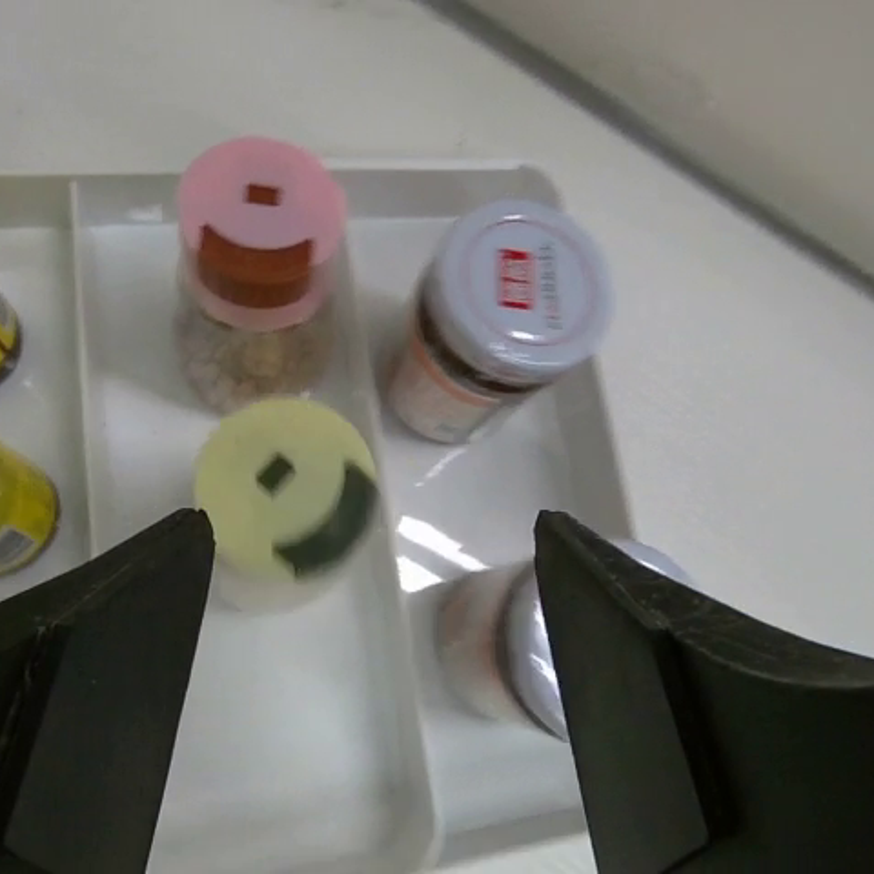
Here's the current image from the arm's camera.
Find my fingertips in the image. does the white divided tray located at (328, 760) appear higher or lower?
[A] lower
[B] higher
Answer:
A
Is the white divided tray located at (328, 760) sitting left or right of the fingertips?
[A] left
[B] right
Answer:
A
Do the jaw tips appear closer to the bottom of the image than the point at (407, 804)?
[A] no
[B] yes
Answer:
A
